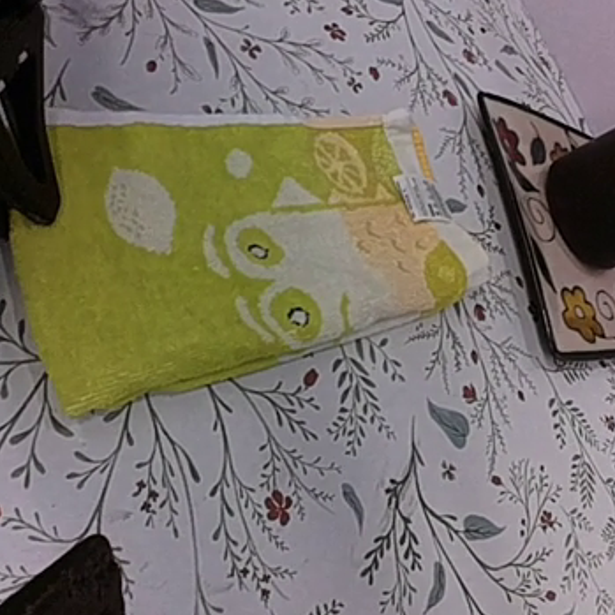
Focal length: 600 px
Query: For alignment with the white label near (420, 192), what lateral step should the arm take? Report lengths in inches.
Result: 1.1 in to the right
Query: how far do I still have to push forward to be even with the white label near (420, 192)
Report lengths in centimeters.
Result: 26.0 cm
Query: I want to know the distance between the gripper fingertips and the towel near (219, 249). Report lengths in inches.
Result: 7.2 in
